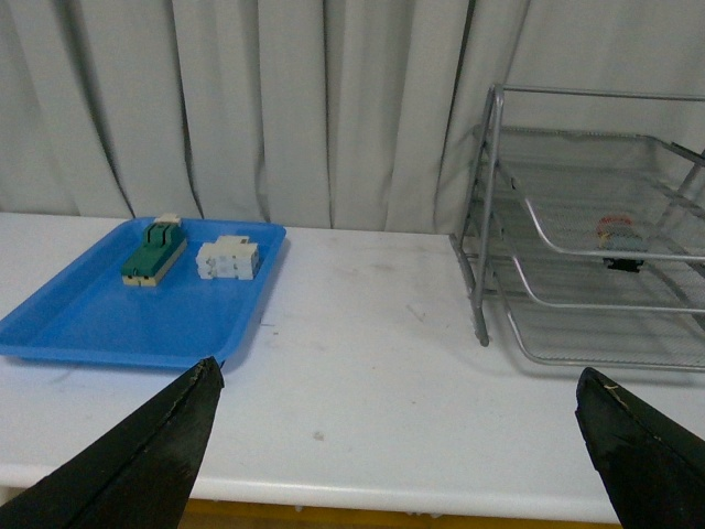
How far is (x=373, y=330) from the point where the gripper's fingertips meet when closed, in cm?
43.2

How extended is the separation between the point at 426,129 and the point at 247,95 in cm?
26.1

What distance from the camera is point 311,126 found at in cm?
64.4

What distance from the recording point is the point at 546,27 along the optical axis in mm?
571

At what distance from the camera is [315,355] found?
489 millimetres

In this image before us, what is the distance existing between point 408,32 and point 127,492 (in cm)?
63.8

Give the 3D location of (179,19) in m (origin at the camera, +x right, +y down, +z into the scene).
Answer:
(-0.229, -0.332, 0.575)

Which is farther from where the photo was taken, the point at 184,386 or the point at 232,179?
the point at 232,179

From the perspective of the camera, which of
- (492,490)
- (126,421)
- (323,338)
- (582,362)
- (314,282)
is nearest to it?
(126,421)

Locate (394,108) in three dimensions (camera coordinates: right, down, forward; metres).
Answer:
(0.062, -0.237, 0.641)

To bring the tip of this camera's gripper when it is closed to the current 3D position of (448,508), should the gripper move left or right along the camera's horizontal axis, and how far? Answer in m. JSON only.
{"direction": "right", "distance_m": 0.068}

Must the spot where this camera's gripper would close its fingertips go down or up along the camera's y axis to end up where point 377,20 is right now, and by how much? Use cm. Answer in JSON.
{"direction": "up", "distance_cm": 35.1}

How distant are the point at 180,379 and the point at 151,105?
668mm

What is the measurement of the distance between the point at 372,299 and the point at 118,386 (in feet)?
1.02

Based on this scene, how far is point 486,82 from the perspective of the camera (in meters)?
0.60

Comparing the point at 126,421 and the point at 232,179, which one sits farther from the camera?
the point at 232,179

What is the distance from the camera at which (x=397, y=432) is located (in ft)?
1.32

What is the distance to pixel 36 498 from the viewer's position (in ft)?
0.20

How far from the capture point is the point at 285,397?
0.44m

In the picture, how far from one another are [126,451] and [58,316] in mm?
565

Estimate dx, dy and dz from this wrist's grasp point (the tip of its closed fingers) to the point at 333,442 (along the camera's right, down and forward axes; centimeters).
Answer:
(-2.6, 13.2, 29.0)

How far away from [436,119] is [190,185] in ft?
1.33

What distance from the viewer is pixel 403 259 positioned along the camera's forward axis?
0.68 m

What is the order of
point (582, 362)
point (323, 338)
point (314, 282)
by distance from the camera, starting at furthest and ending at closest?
1. point (314, 282)
2. point (323, 338)
3. point (582, 362)

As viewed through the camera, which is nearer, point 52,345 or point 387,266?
point 52,345

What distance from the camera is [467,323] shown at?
1.788 feet

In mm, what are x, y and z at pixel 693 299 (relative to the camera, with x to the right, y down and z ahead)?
(441, 37, 563)
